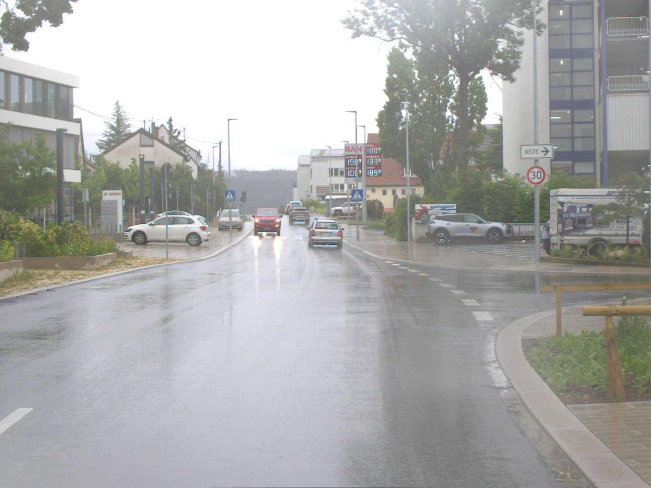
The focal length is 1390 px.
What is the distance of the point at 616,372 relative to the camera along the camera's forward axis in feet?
41.2

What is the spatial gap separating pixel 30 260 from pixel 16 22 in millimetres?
10982

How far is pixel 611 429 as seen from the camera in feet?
32.7

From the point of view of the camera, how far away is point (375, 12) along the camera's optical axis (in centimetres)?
7663

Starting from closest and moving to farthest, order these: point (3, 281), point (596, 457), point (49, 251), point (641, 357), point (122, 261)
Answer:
point (596, 457)
point (641, 357)
point (3, 281)
point (49, 251)
point (122, 261)

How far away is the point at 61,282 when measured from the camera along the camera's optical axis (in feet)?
105

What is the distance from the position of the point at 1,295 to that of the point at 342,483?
1909 centimetres

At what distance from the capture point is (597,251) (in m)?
41.3

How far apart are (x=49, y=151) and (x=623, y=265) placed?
3882cm

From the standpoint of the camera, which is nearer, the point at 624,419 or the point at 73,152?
the point at 624,419

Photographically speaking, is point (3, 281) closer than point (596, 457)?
No

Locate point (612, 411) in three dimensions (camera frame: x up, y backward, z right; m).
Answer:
(-1.30, -10.93, 2.25)

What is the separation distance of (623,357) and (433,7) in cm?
6078

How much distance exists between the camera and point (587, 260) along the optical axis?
40713mm

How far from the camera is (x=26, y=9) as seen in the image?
2521cm

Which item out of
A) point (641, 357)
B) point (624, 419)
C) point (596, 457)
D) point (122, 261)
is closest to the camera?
point (596, 457)

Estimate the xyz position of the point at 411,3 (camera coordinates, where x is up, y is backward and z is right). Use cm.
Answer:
(1251, -7290, 451)

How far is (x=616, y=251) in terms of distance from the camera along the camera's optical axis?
4114cm

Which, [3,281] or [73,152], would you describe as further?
[73,152]

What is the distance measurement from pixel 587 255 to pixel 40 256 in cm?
1589

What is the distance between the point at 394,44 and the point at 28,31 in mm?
53458

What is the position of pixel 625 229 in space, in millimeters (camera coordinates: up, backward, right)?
(438, -42600, 9143)

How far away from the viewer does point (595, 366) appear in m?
13.1
